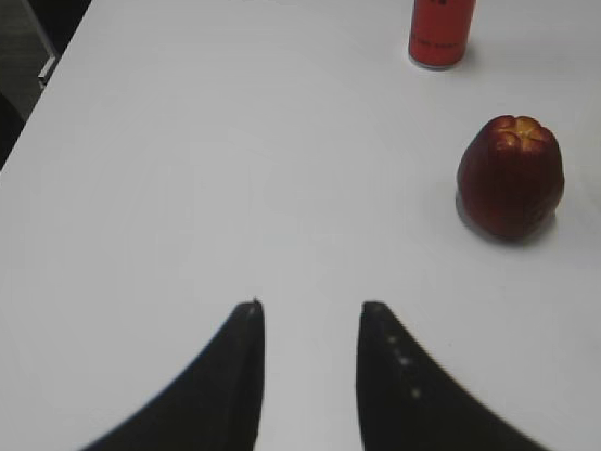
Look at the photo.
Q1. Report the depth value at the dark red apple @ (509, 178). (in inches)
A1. 13.5

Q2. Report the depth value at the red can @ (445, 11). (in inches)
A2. 18.0

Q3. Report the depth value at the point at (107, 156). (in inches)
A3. 17.3

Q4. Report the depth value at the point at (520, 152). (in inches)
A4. 13.3

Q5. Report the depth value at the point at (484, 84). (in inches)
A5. 19.3

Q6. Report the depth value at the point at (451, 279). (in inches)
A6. 14.5

